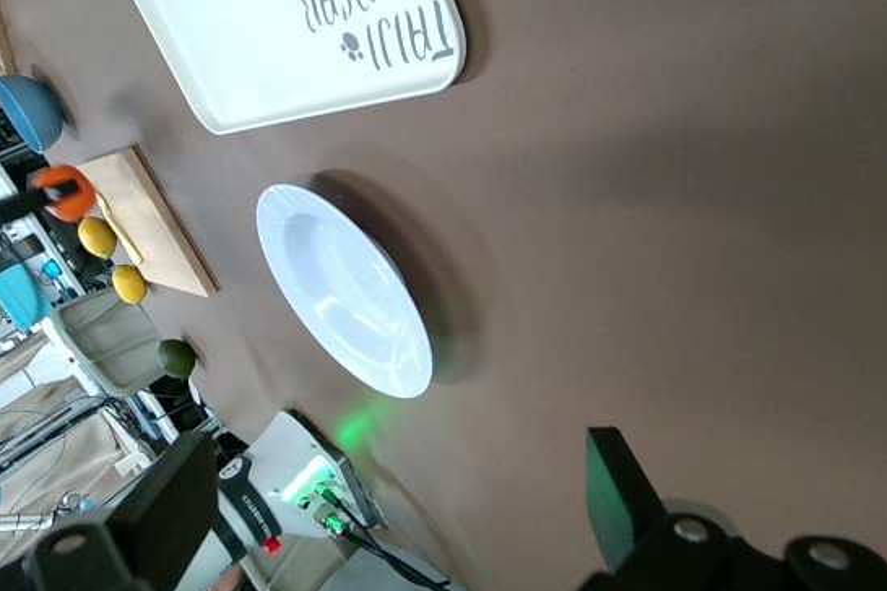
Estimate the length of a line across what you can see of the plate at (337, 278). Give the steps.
True size ≈ 21.4 cm
Opposite edges: (270, 189), (422, 392)
Apparent size = sqrt((422 - 270)^2 + (392 - 189)^2) = 254 px
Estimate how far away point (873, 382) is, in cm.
27.8
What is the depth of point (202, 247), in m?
0.871
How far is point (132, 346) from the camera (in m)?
2.149
